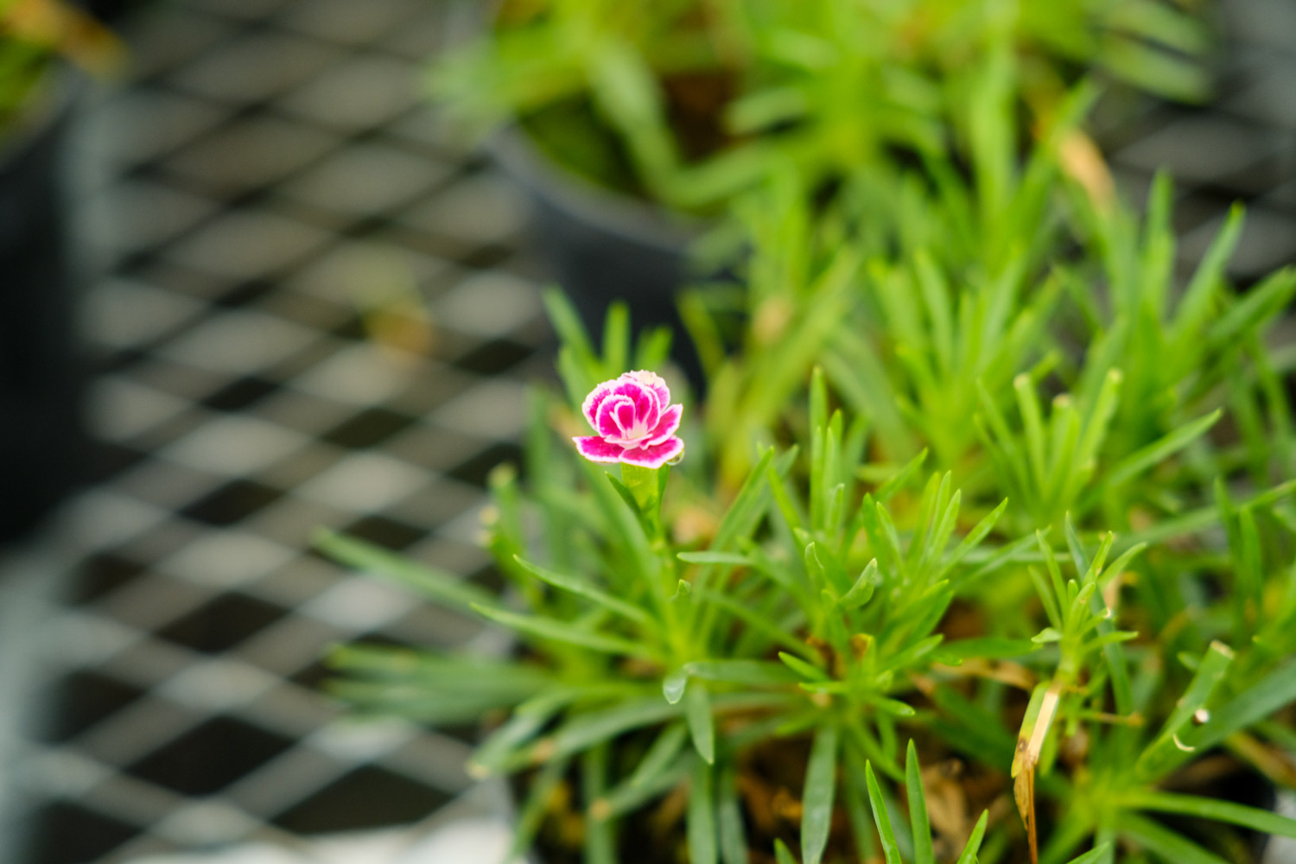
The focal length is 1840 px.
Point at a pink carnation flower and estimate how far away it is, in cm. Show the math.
Position in the image: (632, 422)
Edge pixels: (585, 417), (678, 428)
Size in the image = sqrt((678 - 585)^2 + (428 - 417)^2) = 94 px
Actual size ≈ 1.6 cm
Distance = focal length * actual size / size in the image = 1840 * 1.6 / 94 = 31.3 cm
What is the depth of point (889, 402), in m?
0.434
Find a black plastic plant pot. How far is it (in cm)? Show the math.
Position in the image: (604, 245)
Edge pixels: (498, 134), (700, 388)
Size in the image = sqrt((700 - 498)^2 + (388 - 134)^2) = 325 px
Actual size ≈ 10.0 cm
Distance = focal length * actual size / size in the image = 1840 * 10.0 / 325 = 56.6 cm
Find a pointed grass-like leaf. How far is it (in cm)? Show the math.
Position in the image: (565, 632)
Edge pixels: (473, 609), (656, 656)
Size in the image = sqrt((656 - 473)^2 + (656 - 609)^2) = 189 px
Actual size ≈ 3.8 cm
Distance = focal length * actual size / size in the image = 1840 * 3.8 / 189 = 37.0 cm
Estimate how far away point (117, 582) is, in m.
0.635
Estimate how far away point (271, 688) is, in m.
0.592
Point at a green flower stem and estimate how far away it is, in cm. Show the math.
Position in the image: (657, 535)
Edge pixels: (639, 465), (683, 659)
Size in the image = sqrt((683 - 639)^2 + (659 - 465)^2) = 199 px
Actual size ≈ 3.7 cm
Distance = focal length * actual size / size in the image = 1840 * 3.7 / 199 = 34.2 cm
